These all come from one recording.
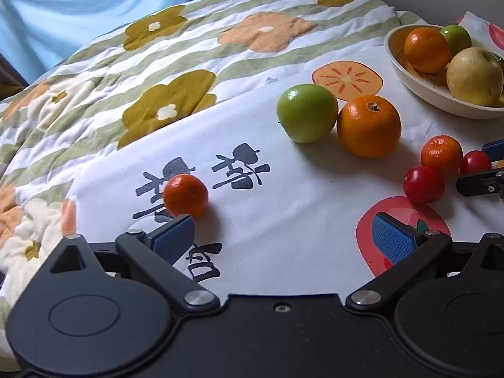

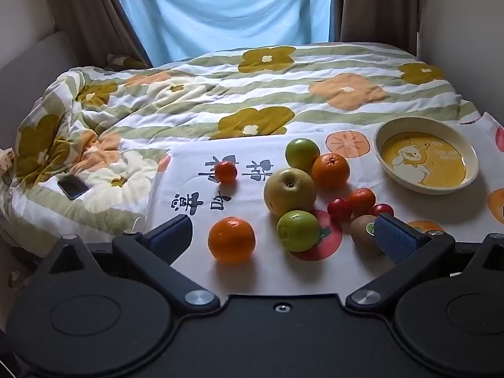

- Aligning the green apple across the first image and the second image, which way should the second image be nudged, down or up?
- Up
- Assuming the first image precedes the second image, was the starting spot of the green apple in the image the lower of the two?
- No
